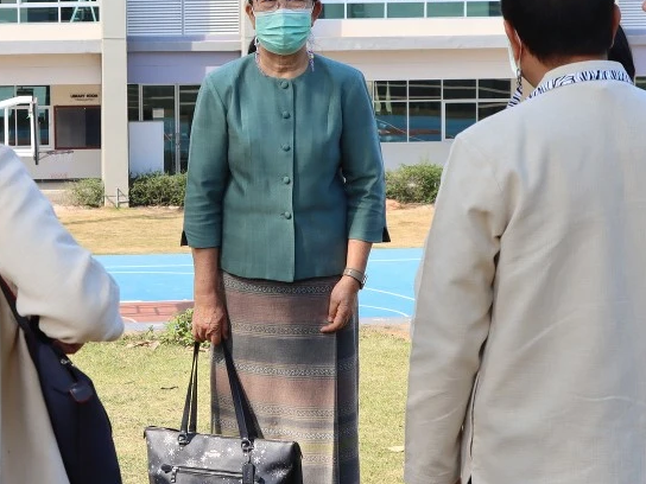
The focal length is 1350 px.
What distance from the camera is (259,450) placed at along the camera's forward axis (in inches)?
173

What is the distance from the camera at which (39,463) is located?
8.29ft

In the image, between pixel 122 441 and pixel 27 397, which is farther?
pixel 122 441

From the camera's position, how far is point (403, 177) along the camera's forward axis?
87.8 feet

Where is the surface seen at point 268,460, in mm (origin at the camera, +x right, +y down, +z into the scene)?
(-175, 694, 4371)

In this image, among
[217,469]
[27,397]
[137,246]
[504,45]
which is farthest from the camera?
[504,45]

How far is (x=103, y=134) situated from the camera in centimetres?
2695

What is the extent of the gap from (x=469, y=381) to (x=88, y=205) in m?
24.5

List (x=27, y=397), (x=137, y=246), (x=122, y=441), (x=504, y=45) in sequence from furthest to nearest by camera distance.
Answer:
1. (x=504, y=45)
2. (x=137, y=246)
3. (x=122, y=441)
4. (x=27, y=397)

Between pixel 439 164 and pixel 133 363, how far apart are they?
20807mm

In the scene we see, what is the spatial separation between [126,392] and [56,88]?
21948mm

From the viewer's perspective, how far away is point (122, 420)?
7.15m

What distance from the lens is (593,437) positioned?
9.50 feet

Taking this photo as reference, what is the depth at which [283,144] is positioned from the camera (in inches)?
186

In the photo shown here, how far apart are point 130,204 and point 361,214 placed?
22.8m

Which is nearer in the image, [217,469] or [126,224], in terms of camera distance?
[217,469]

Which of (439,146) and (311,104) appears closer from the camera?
(311,104)

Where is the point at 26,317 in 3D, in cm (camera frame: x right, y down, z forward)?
(-54, 14, 247)

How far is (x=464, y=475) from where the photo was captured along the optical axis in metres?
3.02

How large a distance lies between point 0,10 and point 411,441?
25.7m

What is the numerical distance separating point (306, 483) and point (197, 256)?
864mm

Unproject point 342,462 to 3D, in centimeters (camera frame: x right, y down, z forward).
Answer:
(6, 75, 473)

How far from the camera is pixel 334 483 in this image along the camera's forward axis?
468 centimetres
